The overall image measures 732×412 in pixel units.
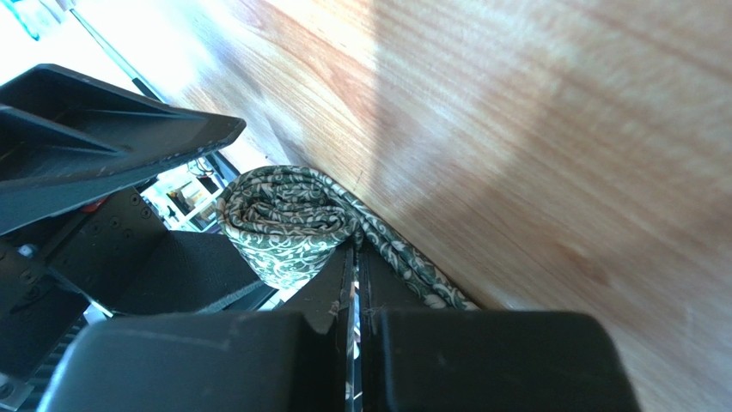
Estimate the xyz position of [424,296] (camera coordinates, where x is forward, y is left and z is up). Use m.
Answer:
(0.107, -0.018, -0.027)

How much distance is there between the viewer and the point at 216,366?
1.25 inches

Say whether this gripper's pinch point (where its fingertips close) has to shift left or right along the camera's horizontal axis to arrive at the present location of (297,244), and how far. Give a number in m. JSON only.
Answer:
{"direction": "left", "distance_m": 0.020}

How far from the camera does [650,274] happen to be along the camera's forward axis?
49mm

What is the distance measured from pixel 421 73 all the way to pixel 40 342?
7.79 inches

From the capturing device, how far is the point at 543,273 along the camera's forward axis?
0.070 m

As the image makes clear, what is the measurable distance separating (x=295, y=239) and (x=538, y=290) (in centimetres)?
7.5

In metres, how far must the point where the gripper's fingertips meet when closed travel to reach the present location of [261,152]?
0.092

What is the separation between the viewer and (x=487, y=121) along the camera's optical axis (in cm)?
5.2

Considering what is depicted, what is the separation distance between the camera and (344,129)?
0.307ft

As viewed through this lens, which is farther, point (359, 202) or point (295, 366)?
point (359, 202)

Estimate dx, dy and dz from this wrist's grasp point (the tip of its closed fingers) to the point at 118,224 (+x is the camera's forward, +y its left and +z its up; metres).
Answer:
(0.029, 0.117, 0.007)

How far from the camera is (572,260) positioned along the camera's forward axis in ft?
0.198

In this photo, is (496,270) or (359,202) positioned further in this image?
(359,202)

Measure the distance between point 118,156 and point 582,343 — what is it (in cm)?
13.3

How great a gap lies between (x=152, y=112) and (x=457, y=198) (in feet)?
0.375

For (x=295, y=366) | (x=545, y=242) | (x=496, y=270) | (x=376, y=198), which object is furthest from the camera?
(x=376, y=198)

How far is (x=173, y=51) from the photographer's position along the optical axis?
19.5cm

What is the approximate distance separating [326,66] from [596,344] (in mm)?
67

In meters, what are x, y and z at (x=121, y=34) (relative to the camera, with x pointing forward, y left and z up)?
(0.322, 0.211, 0.148)

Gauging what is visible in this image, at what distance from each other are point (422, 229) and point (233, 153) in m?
0.247

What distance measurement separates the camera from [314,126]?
110 mm

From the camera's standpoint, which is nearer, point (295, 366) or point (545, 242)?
point (295, 366)

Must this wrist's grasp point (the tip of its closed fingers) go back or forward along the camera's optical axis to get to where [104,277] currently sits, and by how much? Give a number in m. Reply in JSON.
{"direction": "forward", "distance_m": 0.023}

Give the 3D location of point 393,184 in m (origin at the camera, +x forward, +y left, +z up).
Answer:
(0.095, -0.008, 0.005)

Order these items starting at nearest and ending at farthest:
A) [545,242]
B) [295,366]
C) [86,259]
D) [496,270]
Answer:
[295,366], [545,242], [496,270], [86,259]

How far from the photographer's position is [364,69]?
0.067m
